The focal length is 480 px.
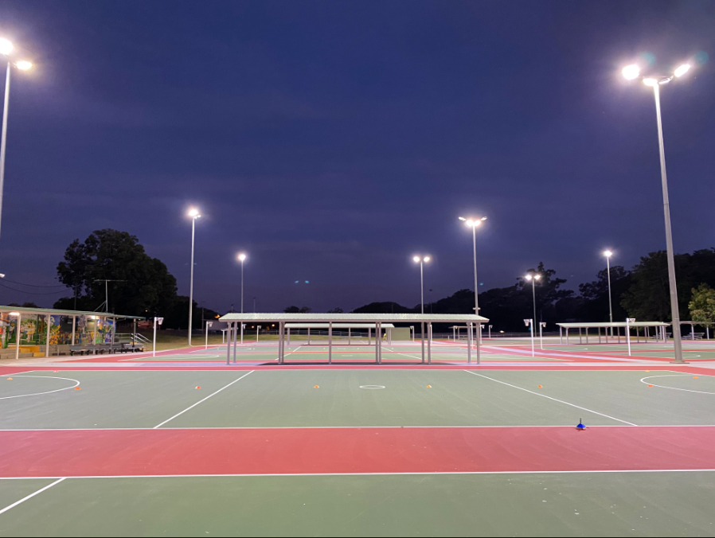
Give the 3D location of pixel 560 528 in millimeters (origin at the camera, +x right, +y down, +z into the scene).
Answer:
(2110, 2698, 5016)

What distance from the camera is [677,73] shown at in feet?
82.7

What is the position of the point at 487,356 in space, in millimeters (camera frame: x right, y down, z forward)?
(10067, 6803, 37250)

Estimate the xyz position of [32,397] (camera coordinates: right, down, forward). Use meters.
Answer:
(-9.84, 3.89, 14.57)

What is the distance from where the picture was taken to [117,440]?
902 cm

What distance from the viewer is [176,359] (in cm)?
3338

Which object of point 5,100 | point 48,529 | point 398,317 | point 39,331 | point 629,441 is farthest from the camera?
point 39,331

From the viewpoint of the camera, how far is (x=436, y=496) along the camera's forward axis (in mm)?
5973

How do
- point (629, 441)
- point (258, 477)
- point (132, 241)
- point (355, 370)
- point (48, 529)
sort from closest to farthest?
point (48, 529)
point (258, 477)
point (629, 441)
point (355, 370)
point (132, 241)

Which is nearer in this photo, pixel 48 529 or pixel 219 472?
pixel 48 529

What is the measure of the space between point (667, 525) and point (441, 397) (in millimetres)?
9727

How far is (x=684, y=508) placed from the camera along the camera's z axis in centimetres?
559

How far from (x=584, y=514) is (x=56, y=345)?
39590 mm

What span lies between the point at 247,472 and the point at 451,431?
447 centimetres

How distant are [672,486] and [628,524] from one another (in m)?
1.82

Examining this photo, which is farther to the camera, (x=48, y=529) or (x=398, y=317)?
(x=398, y=317)

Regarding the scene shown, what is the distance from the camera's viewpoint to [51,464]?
7.48 m

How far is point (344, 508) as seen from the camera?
5543mm

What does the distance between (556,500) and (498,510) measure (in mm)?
873

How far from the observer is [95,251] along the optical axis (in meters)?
73.6

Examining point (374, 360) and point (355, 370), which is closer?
point (355, 370)

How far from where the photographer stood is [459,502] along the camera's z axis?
5.74 meters

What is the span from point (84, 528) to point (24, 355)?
116ft
